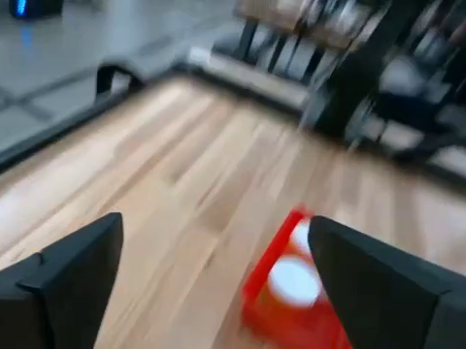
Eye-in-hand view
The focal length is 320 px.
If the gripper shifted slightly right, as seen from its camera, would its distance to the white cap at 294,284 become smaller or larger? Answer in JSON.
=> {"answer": "smaller"}
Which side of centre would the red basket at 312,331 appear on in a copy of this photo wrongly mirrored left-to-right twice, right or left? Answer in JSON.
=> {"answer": "right"}
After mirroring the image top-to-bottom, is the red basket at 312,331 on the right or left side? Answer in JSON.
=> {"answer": "right"}
